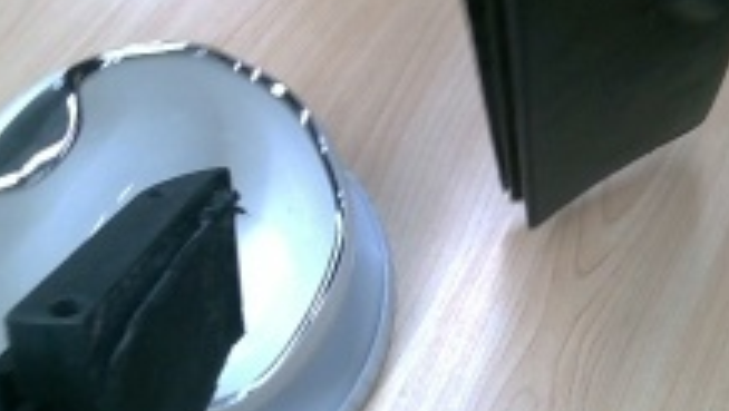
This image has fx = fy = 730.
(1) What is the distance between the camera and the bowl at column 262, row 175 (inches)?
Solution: 12.3
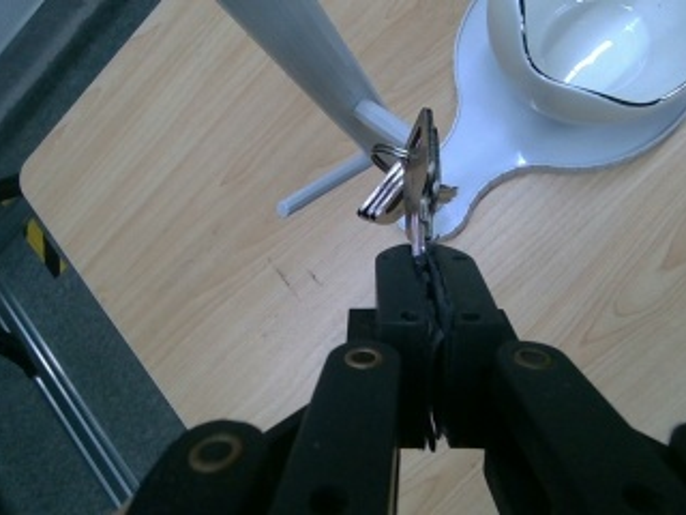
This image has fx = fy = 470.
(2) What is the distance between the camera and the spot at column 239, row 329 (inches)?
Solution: 15.3
